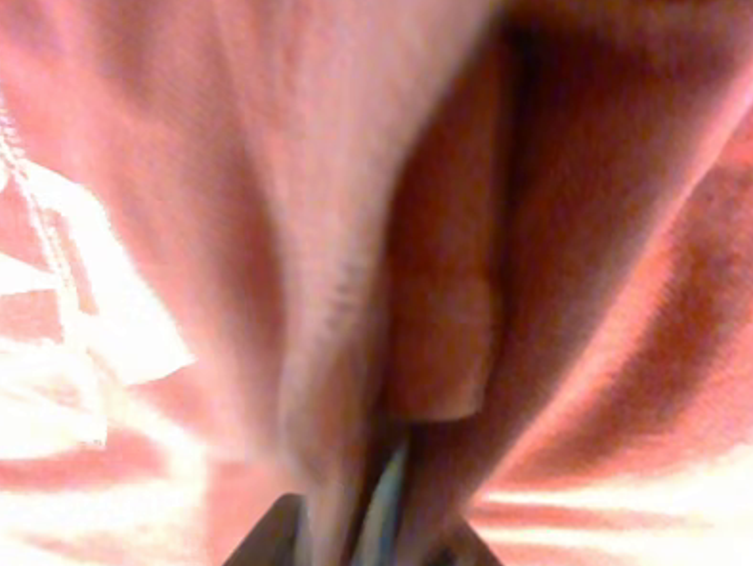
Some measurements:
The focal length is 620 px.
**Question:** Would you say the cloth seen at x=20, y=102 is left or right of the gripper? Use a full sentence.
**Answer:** Horizontally, the cloth seen at x=20, y=102 is offset from the gripper to the left.

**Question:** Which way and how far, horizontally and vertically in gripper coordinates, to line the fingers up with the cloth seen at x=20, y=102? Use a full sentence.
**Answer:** To center the cloth seen at x=20, y=102 on the tool axis, the gripper moves 7.8 centimetres to the left and 5.3 centimetres up.

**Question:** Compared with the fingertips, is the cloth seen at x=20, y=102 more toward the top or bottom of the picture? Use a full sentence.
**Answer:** The cloth seen at x=20, y=102 is closer to the top edge than the fingertips.

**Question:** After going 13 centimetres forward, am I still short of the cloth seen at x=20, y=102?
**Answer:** no

